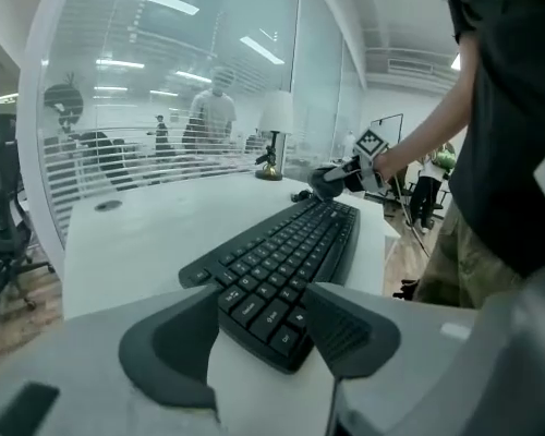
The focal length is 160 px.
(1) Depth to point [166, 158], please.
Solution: It's about 45.6cm away.
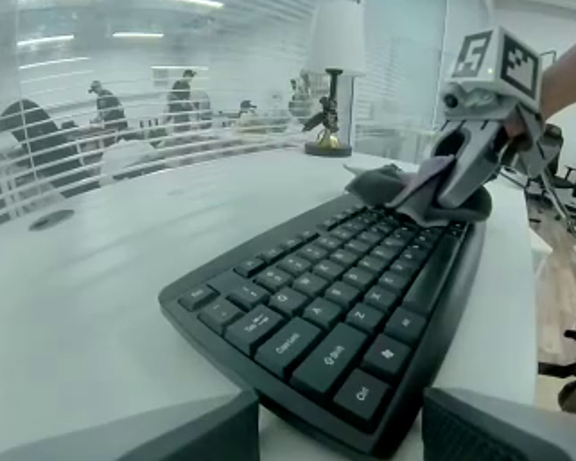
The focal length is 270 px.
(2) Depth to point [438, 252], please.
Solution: It's about 18.7cm away.
